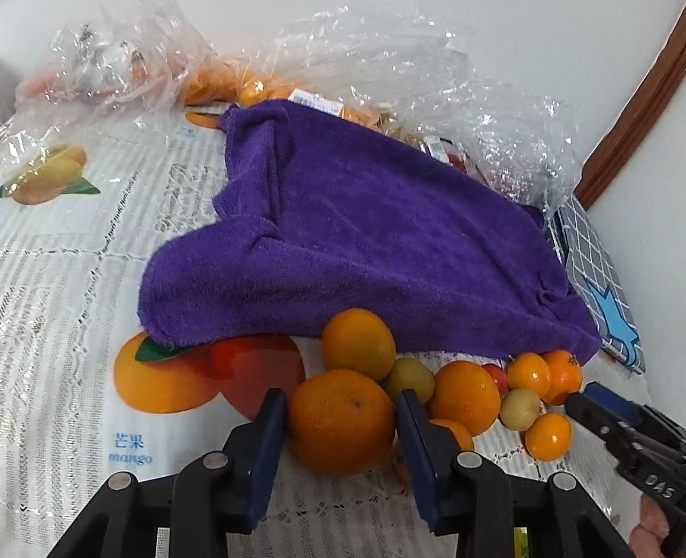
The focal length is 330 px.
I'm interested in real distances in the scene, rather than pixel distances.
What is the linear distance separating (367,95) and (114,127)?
279 millimetres

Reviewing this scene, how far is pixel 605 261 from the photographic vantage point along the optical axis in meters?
0.46

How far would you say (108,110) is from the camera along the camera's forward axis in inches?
7.33

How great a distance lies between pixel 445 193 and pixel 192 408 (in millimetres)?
321

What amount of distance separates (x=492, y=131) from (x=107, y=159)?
449mm

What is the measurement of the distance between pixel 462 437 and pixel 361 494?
49 mm

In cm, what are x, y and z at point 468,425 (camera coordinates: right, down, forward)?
(5.9, 6.7, 13.4)

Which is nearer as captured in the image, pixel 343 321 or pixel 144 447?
pixel 144 447

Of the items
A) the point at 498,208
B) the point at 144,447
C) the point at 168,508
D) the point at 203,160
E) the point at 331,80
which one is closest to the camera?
the point at 168,508

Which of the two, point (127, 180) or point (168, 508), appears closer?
point (168, 508)

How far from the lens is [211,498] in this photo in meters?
0.06

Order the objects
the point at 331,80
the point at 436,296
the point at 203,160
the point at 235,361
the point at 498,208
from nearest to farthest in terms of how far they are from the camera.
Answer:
the point at 235,361 → the point at 436,296 → the point at 203,160 → the point at 331,80 → the point at 498,208

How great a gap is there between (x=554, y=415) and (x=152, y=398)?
215mm

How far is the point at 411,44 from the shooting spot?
0.35 metres

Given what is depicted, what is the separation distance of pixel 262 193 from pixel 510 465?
205 millimetres

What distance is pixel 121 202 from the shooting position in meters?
0.16

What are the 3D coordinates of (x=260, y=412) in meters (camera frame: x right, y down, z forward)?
(-0.026, 0.042, 0.095)

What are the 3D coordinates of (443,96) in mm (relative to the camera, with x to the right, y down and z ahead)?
(131, -246, 375)

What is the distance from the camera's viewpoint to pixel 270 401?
0.10m

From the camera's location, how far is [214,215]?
0.18m

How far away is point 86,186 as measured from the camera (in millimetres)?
154

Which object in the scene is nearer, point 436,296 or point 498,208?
point 436,296

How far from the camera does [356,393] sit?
107 millimetres
